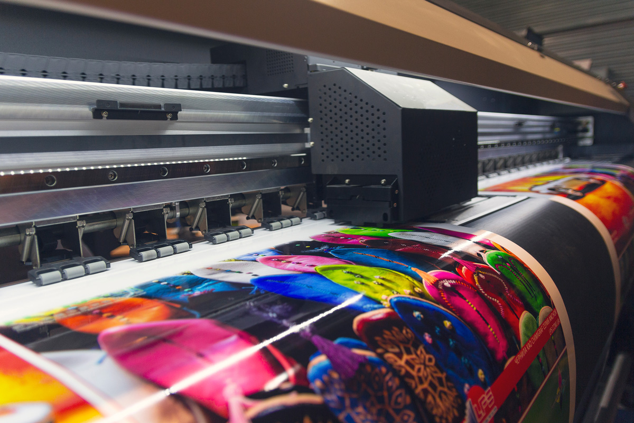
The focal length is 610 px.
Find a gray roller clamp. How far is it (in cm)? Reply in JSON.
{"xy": [67, 270], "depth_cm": 55.2}
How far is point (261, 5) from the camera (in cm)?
41.0
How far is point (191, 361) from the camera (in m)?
0.38
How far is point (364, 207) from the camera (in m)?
0.76
